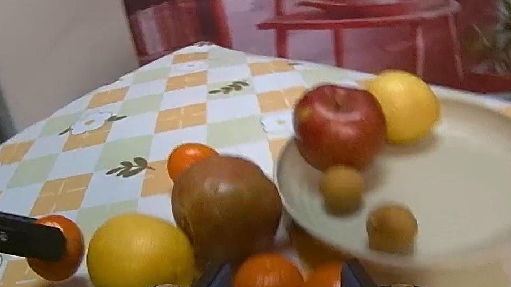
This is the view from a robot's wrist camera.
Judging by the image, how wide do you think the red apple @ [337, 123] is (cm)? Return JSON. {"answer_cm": 6.2}
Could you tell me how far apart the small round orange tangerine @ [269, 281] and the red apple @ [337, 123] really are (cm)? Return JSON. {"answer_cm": 11.7}
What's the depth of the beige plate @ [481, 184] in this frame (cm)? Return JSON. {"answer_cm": 27.5}
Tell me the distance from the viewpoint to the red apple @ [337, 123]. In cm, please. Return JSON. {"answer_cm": 27.3}
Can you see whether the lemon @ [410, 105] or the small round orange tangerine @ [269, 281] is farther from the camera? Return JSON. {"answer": "lemon"}
